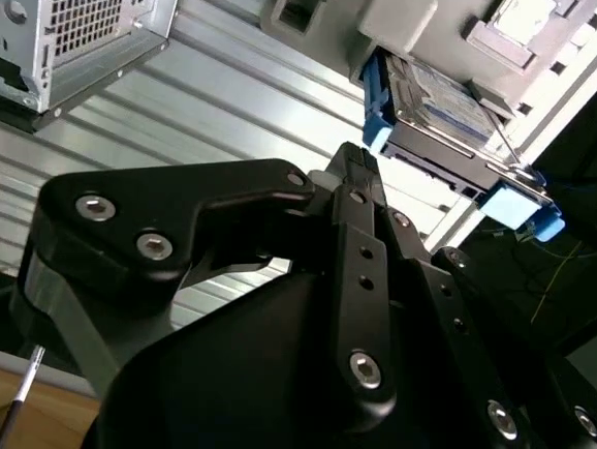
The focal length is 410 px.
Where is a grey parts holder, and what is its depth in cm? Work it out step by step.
Position in the image: (462, 4)
Edge pixels: (265, 31), (574, 31)
Apparent span = 574 − 265 = 309 px
True span ≈ 23.7 cm
Distance = focal length × true span ÷ apparent span = 410 × 23.7 ÷ 309 = 31.4 cm
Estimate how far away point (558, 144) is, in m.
1.231
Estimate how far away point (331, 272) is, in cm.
8.9
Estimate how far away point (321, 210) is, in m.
0.117
